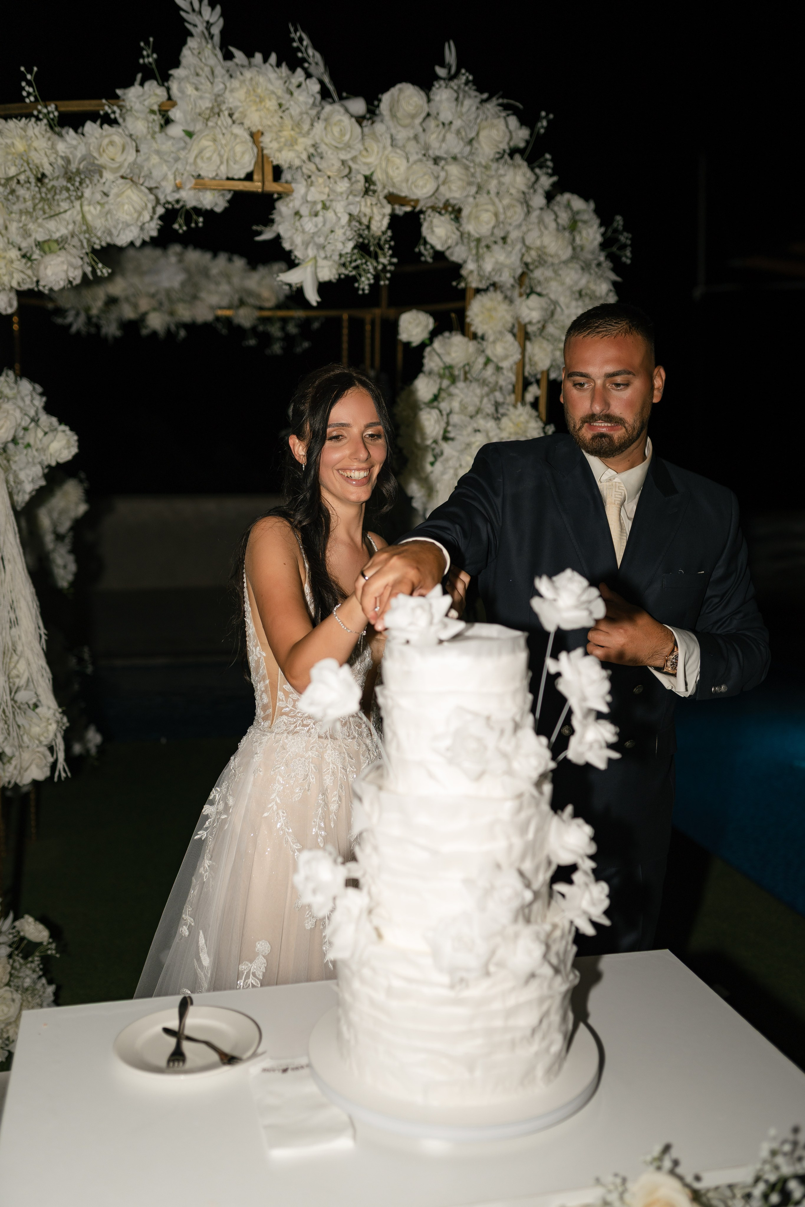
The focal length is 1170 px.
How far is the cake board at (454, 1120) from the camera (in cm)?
154.5
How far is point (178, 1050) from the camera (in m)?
1.55
